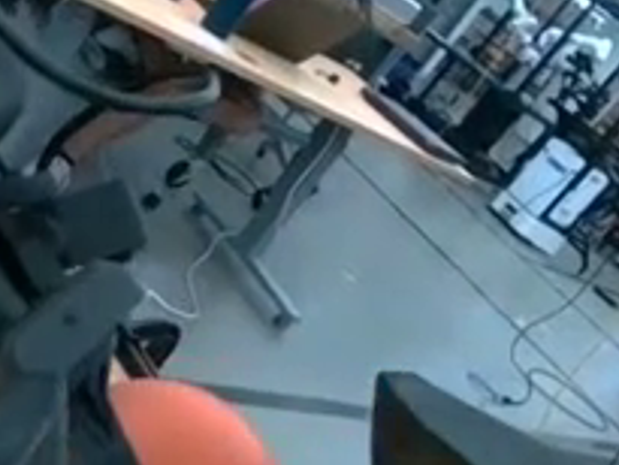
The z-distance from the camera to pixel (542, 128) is 5.85 meters.
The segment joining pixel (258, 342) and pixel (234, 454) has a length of 2.77 meters.
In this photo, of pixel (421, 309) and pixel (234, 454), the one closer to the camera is pixel (234, 454).
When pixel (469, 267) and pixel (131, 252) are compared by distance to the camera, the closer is pixel (131, 252).
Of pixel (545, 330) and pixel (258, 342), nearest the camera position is pixel (258, 342).
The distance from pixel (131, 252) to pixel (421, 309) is 4.16 meters.
